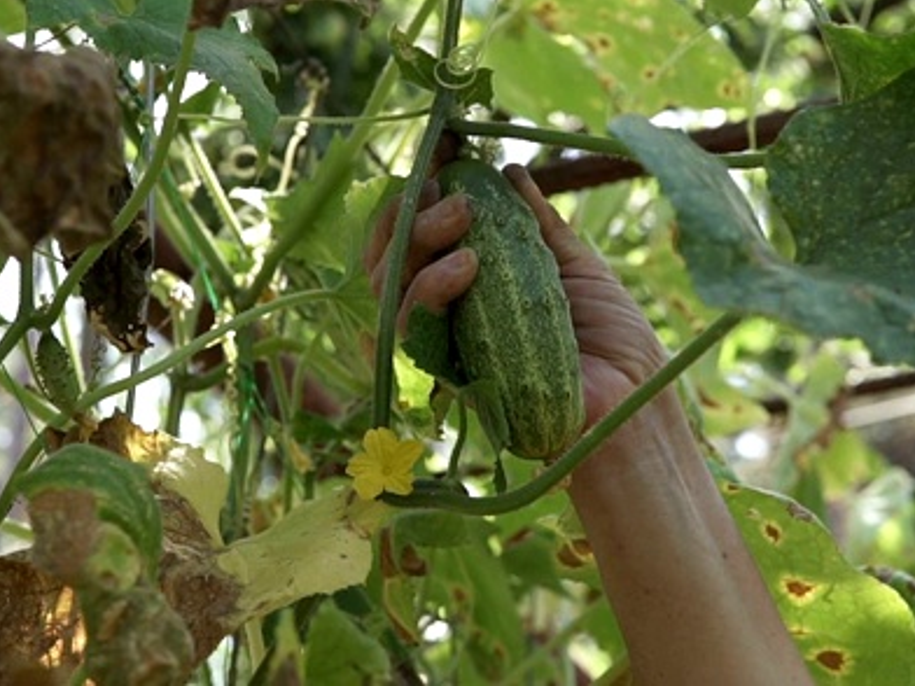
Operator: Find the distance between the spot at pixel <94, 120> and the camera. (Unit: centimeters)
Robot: about 82.3 cm
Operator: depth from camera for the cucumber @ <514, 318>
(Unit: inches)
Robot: about 39.3 in
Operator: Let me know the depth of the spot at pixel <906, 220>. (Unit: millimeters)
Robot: about 934 mm
